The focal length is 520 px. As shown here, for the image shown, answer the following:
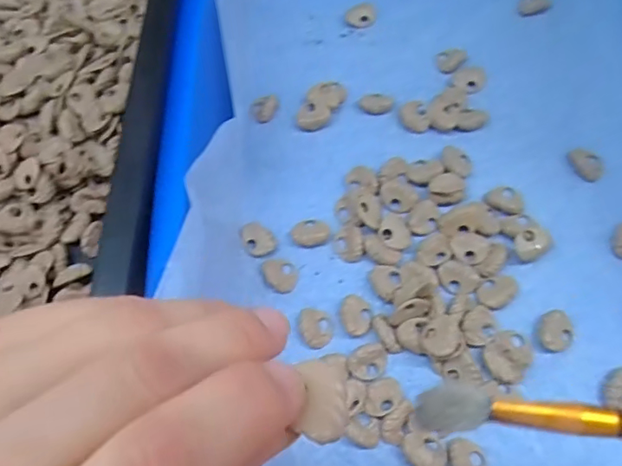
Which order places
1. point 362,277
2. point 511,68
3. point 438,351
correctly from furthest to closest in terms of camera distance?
point 511,68 → point 362,277 → point 438,351

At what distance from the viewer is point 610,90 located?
33.3cm

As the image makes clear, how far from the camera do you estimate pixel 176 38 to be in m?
0.30

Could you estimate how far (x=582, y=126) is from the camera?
0.33m

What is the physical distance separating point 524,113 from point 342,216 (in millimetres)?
141

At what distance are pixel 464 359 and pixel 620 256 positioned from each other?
0.11 meters

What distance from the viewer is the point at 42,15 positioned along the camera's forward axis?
0.37 m

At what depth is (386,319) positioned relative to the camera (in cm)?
29.6

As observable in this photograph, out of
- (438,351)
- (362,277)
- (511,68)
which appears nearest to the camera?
(438,351)

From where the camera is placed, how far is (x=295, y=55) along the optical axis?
0.38m

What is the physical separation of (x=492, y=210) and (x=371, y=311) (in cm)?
10.0

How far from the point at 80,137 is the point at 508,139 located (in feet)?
0.91

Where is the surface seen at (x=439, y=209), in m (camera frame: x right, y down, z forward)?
(0.080, -0.015, 0.321)

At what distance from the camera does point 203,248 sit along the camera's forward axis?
26.5 cm

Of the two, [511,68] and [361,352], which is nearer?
[361,352]

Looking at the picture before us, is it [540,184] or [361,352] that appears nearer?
[361,352]

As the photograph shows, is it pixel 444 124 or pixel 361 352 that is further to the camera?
pixel 444 124

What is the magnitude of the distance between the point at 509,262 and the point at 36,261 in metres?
0.28

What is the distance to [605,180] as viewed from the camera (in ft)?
1.04

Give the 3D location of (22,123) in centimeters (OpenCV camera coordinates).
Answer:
(-18.7, -7.1, 33.6)

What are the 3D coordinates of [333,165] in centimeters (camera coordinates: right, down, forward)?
(1.5, -4.4, 34.0)

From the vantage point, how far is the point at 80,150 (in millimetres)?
332

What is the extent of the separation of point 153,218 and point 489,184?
20.6 centimetres
